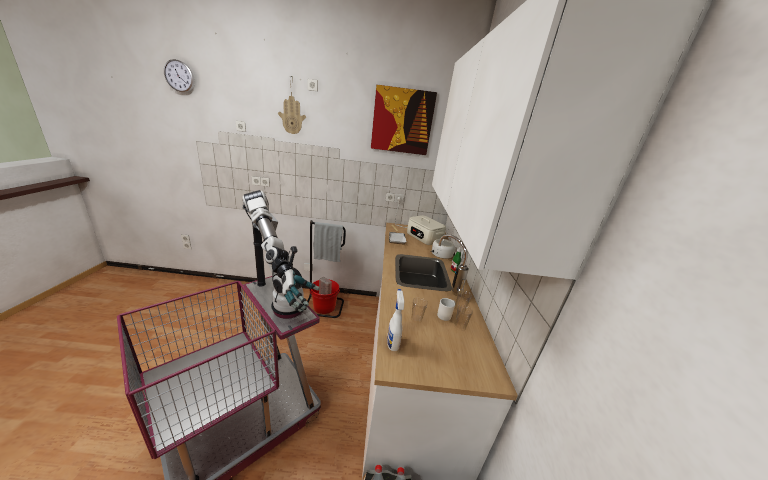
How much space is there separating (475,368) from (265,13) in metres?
2.770

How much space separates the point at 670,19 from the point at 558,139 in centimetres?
30.2

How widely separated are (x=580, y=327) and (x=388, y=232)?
5.869ft

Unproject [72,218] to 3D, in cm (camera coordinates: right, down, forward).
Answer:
(-303.5, -21.0, 267.1)

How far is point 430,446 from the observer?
128.6 cm

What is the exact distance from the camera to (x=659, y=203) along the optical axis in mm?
643

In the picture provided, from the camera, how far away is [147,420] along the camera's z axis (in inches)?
48.12

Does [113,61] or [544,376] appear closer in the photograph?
[544,376]

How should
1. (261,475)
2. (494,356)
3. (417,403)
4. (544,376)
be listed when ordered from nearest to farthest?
(544,376) → (417,403) → (494,356) → (261,475)

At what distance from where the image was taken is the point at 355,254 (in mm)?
2903

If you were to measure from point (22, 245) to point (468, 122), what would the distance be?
3.651m

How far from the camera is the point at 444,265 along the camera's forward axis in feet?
6.708

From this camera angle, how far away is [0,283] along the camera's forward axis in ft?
7.257

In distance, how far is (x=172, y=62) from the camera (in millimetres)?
2204

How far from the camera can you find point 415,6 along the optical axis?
2.031 metres

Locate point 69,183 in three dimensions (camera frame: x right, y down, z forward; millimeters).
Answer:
(-2863, -514, 2496)

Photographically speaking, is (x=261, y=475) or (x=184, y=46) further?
(x=184, y=46)

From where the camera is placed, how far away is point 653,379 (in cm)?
61.0

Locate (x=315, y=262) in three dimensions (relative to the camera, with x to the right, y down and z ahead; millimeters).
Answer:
(-740, 243, 2960)

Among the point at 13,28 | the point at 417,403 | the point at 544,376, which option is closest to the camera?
the point at 544,376

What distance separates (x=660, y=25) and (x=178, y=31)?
2937mm

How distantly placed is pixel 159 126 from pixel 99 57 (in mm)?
611

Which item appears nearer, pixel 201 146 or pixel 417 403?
pixel 417 403
